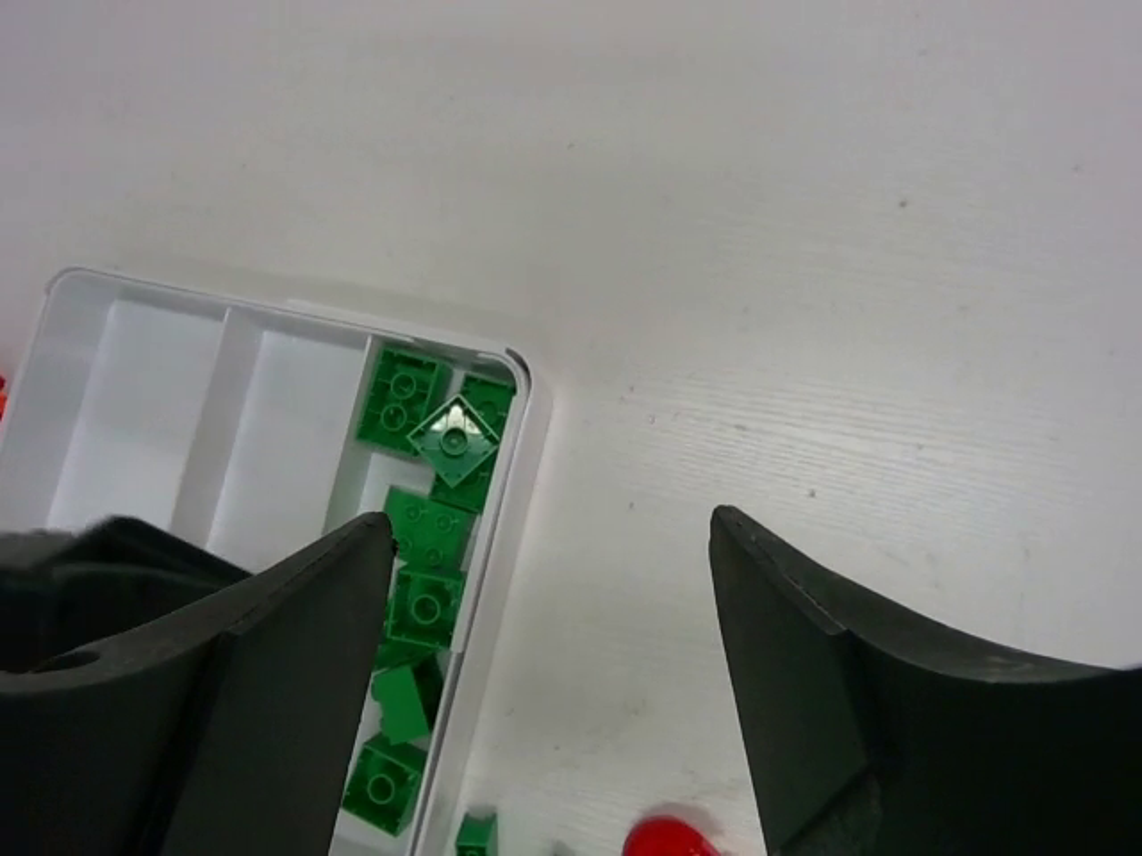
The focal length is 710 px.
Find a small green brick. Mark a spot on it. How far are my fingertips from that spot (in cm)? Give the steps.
Where the fingertips would meet: pixel (549, 524), depth ≈ 14.9 cm
Small green brick: pixel (405, 691), depth ≈ 31.4 cm
Forward = object depth - fingertip depth = 31.4 - 14.9 = 16.5 cm
Right of the fingertips ≈ -7.0 cm
Down from the fingertips ≈ 9.6 cm
Total distance = sqrt(forward^2 + right^2 + down^2) = sqrt(16.5^2 + (-7.0)^2 + 9.6^2) = 20.3 cm
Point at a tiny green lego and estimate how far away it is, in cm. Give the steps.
Location: (382, 789)
Edges: (371, 824), (397, 746)
Size in the image = sqrt((397 - 371)^2 + (824 - 746)^2) = 82 px
Actual size ≈ 3.7 cm
Distance from the camera = focal length * actual size / size in the image = 710 * 3.7 / 82 = 32.0 cm
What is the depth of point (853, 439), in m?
0.339
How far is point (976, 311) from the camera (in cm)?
33.9
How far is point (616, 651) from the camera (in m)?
0.342
